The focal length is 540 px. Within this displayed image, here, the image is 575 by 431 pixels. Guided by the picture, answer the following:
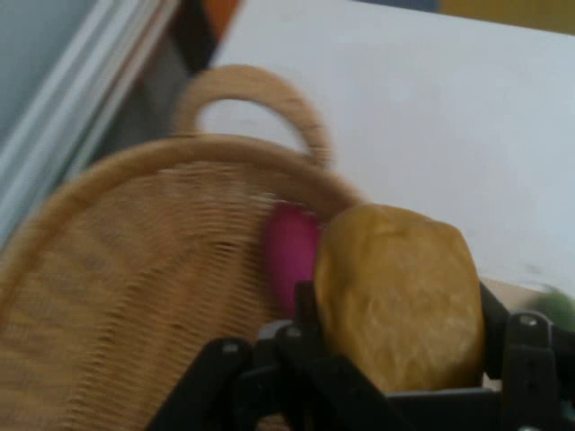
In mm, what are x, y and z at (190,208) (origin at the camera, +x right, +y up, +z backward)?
(-73, 5, -407)

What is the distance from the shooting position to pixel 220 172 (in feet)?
1.29

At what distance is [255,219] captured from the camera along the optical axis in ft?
1.33

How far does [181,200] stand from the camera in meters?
0.40

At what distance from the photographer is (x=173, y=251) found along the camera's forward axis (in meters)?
0.41

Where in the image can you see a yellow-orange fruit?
[399, 296]

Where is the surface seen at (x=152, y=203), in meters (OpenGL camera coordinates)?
(-0.099, 0.008, -0.398)

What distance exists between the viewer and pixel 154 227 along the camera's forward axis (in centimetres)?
40.5

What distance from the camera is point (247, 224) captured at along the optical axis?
408 millimetres

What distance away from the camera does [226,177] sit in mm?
396

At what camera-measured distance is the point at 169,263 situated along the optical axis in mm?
414
